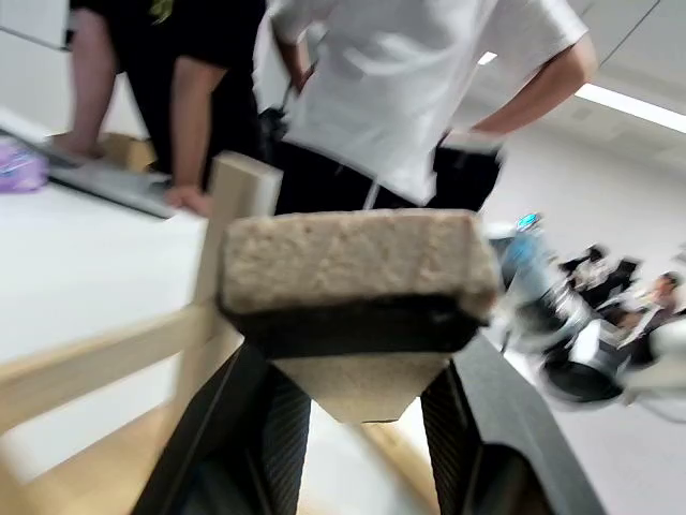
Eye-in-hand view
depth at the spot at pixel x=224, y=368	68 millimetres
the spot at pixel x=636, y=353 ↔ the spot at pixel x=527, y=304 distance	100 millimetres
the spot at pixel x=630, y=390 depth from viewpoint	301 millimetres
Euclidean the spot at pixel x=224, y=368–the spot at pixel x=65, y=351	121 millimetres
the spot at pixel x=636, y=353 camera range	304 millimetres
